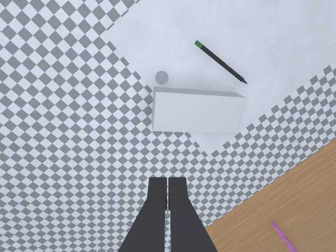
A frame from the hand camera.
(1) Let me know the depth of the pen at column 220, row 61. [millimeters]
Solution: 355 millimeters
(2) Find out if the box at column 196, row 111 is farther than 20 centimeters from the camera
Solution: Yes
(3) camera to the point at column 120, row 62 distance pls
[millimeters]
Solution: 342 millimeters
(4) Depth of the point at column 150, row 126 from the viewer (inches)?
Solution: 15.5 inches
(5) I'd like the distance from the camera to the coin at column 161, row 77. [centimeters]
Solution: 35.6 centimeters
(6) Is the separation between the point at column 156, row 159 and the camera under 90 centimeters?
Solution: Yes
